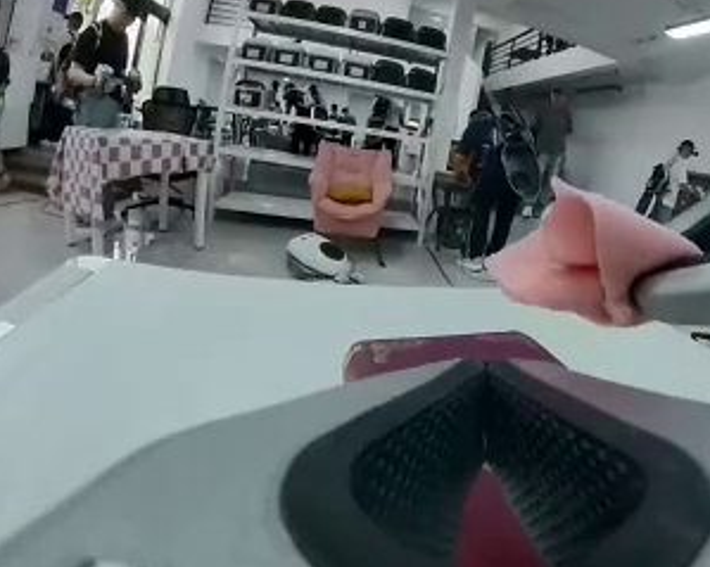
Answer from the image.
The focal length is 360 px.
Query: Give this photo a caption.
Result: A gripper at work over a white table in a busy workshop.
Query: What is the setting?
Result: It is a large, bright indoor workspace with a white tabletop in front.
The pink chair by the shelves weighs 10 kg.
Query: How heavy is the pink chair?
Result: 10 kg
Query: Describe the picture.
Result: A gripper hovers over a dark red flat object on a white table, with a pink cloth held at the right and shelves, a pink chair, a checkered table and several people in the background.
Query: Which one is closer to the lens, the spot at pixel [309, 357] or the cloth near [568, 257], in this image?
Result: The cloth near [568, 257].
